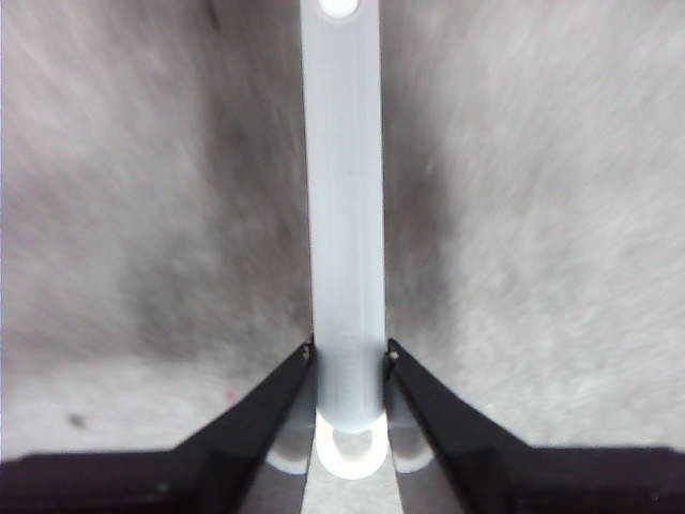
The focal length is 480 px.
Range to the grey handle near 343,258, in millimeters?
111
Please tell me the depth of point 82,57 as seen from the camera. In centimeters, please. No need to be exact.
14
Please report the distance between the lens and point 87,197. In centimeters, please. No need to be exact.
14
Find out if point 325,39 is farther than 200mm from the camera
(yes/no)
no
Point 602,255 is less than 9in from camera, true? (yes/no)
yes
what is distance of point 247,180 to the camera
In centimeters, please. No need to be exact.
15
